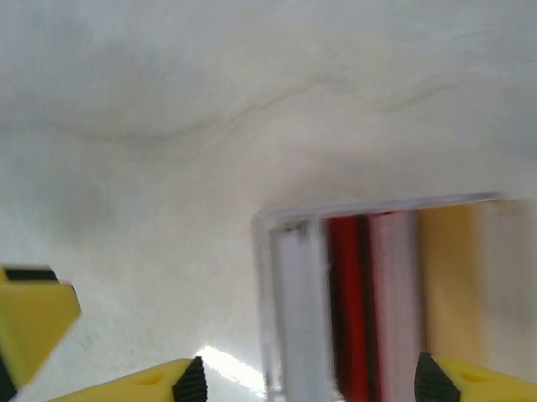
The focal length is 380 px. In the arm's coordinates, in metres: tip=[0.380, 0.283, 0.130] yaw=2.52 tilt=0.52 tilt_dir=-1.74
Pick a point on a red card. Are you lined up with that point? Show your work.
Red card: pixel (350, 311)
Where the gripper would land: (347, 322)
Gap right in the picture ≈ 0.001 m
Gap up in the picture ≈ 0.004 m
Picture right, in the arm's axes = (cos(yaw), sin(yaw)) = (cos(2.52), sin(2.52)) = (-0.813, 0.582)
Picture up, in the arm's axes = (-sin(yaw), cos(yaw)) = (-0.582, -0.813)
Move = gap right × picture right + gap up × picture up = 0.001 × (-0.813, 0.582) + 0.004 × (-0.582, -0.813) = (-0.003, -0.003) m
New position = tip + move = (0.380, 0.283) + (-0.003, -0.003) = (0.377, 0.280) m
Length of the move = √((-0.003)² + (-0.003)²) = 0.004 m
Lined up (within 0.02 m)? 0.004 < 0.02, so yes
